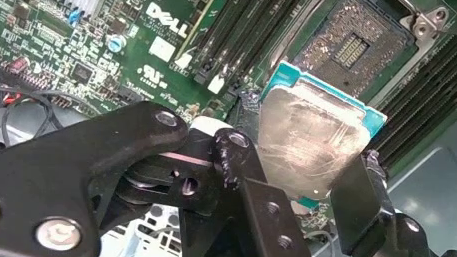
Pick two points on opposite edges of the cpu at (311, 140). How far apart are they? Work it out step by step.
Physical span: about 3.9 cm
Opposite edges: (259, 111), (349, 162)
Apparent span = sqrt((349 - 259)^2 + (162 - 111)^2) = 103 px
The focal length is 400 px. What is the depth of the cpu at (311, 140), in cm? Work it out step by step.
Distance = focal length * physical span / apparent span = 400 * 3.9 / 103 = 15.1 cm
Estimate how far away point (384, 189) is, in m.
0.137
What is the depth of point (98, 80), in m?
0.259
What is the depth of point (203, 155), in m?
0.110
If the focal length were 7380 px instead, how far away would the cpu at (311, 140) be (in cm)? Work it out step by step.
Distance = focal length * physical span / apparent span = 7380 * 3.9 / 103 = 279.4 cm
